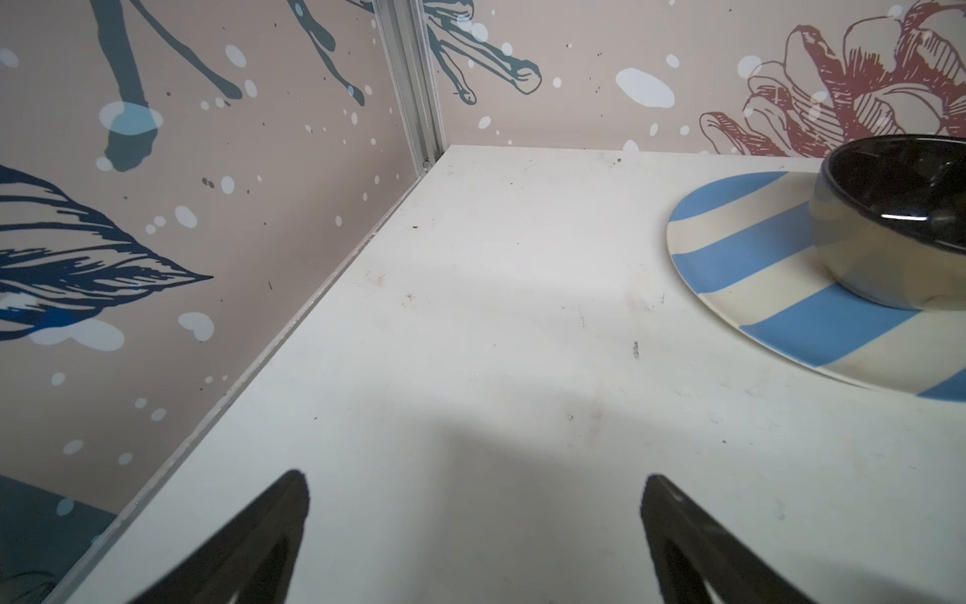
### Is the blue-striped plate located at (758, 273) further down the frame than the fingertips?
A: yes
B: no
B

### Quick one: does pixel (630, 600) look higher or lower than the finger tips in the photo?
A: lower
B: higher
A

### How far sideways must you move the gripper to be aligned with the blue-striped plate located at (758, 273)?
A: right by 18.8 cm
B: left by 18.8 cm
A

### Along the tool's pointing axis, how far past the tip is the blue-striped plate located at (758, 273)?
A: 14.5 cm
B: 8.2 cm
A

